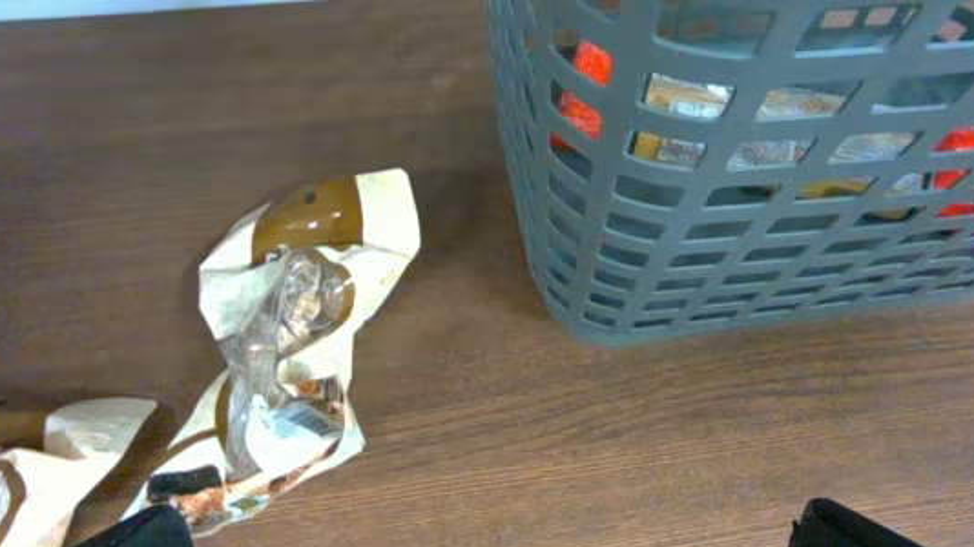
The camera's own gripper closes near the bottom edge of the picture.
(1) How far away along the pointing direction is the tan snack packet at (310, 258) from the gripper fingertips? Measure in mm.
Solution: 231 mm
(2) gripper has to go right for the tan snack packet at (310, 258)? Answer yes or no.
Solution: no
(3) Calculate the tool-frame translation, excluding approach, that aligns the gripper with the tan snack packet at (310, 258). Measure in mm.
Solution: 104 mm to the left / 33 mm down
